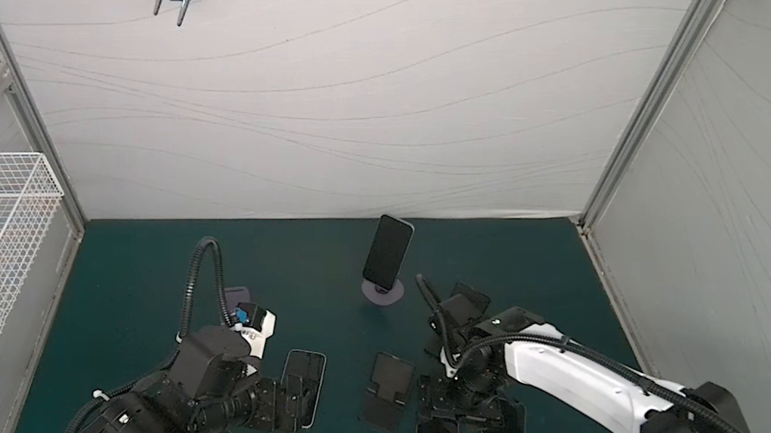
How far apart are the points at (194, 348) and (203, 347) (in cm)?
0.9
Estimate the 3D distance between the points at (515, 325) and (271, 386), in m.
0.302
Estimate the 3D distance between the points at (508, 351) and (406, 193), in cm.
65.3
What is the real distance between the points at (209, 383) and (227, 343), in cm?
5.2
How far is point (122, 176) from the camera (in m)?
1.171
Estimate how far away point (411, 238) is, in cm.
99.4
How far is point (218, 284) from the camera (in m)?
0.614
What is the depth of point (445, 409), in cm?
77.5
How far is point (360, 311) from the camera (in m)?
1.140
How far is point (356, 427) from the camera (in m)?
0.933
